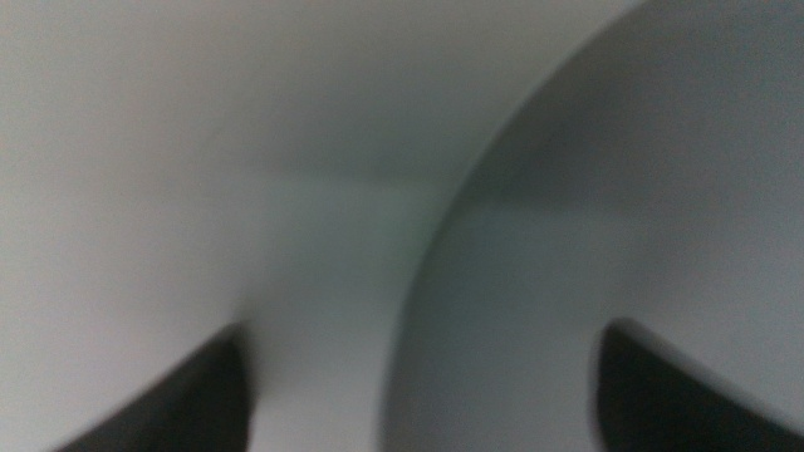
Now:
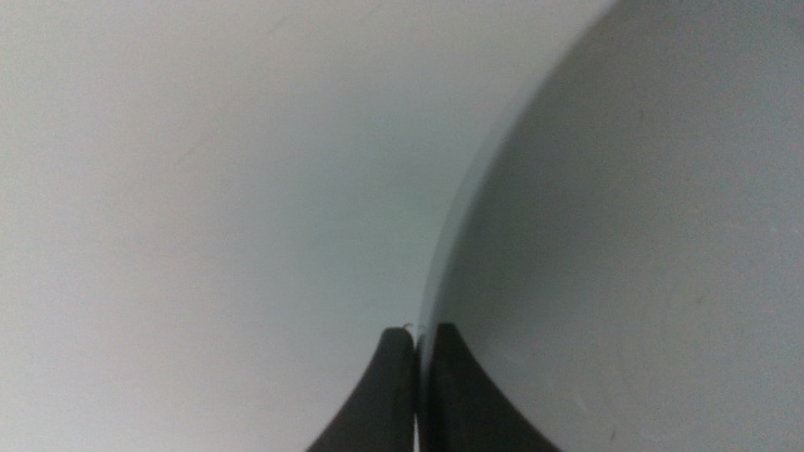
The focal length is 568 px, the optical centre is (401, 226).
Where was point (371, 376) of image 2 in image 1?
on the gripper
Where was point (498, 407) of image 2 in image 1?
on the gripper
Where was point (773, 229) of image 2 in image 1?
out of view
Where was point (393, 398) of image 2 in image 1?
on the gripper
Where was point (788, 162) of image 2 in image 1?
out of view
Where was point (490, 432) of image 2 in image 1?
on the gripper
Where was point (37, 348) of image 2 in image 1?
out of view
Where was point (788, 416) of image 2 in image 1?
out of view
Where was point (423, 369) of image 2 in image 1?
on the gripper
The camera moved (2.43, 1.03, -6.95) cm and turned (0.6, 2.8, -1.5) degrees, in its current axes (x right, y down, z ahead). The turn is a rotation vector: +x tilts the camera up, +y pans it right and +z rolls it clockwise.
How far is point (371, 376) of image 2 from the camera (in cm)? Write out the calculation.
In image 1: it moves with the camera, so can't triangulate
Depth by eye ≈ 9.5 cm
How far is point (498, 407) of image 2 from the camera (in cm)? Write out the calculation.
In image 1: it moves with the camera, so can't triangulate
Depth by eye ≈ 8.5 cm
